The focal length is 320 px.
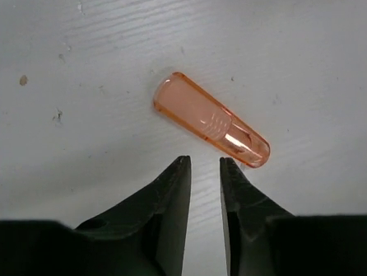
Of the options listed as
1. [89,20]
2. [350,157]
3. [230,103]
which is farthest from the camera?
[350,157]

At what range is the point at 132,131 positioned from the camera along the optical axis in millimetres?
204

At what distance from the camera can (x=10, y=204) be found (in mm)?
201

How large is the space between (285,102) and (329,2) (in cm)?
7.6

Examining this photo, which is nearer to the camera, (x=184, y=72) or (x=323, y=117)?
(x=184, y=72)

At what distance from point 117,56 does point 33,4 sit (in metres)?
0.052

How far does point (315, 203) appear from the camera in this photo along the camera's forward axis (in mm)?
233

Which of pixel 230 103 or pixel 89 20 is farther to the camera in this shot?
pixel 230 103

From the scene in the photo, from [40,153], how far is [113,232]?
0.147 metres

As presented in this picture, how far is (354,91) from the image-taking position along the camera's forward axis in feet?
0.734

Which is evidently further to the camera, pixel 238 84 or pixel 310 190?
pixel 310 190

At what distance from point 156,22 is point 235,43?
5.2 centimetres

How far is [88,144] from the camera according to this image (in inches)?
7.95

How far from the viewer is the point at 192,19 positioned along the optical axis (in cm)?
19.9

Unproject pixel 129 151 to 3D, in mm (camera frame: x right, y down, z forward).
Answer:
(-33, 9, 206)

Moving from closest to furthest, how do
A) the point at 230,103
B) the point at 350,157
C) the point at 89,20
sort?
the point at 89,20, the point at 230,103, the point at 350,157

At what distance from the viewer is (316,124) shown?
8.79 inches

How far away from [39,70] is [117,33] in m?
0.049

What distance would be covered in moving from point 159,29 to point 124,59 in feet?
0.095

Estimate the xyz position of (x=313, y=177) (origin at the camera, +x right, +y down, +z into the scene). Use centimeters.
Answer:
(9.6, 2.9, 22.9)

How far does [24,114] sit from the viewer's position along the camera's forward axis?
19.4cm

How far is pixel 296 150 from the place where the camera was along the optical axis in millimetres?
224

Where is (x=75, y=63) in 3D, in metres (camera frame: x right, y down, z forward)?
(-0.063, -0.043, 0.193)
